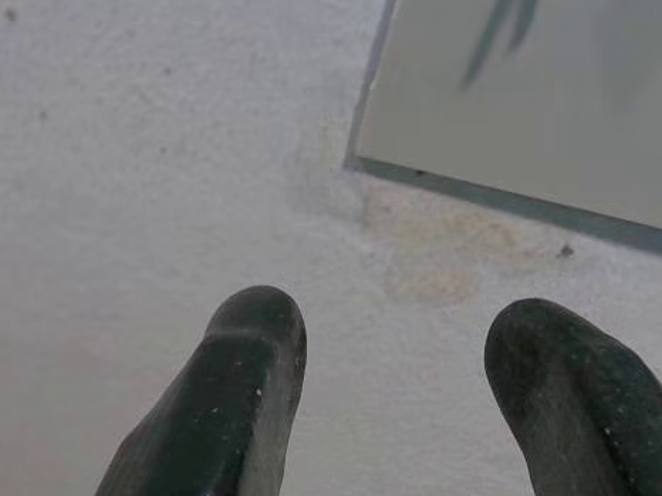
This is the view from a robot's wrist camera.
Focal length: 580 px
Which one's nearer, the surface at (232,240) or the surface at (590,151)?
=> the surface at (590,151)
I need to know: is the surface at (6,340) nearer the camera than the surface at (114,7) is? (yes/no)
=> no
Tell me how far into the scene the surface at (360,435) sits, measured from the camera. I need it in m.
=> about 0.267 m
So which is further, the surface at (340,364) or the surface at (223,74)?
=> the surface at (340,364)
